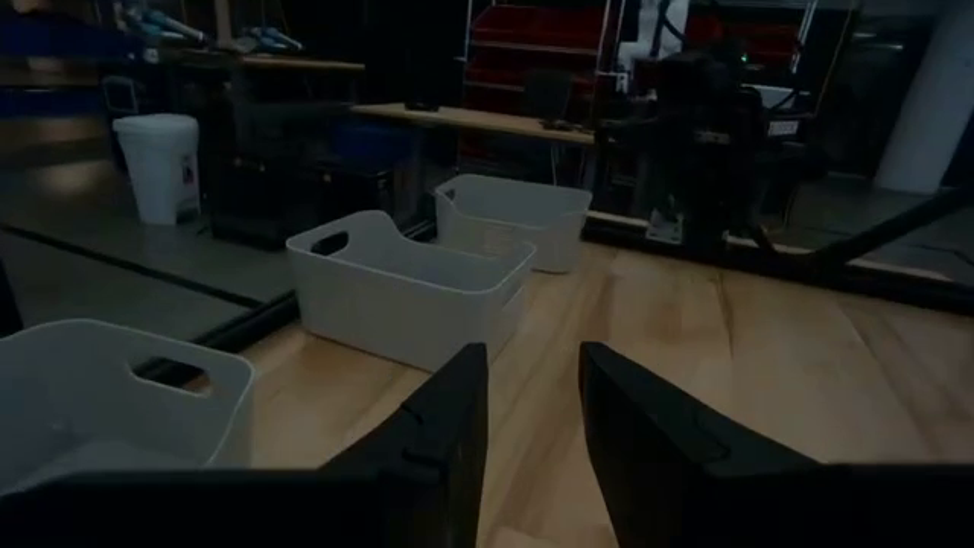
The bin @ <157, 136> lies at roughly 275 centimeters from the camera.
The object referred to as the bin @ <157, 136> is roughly 64 centimeters long.
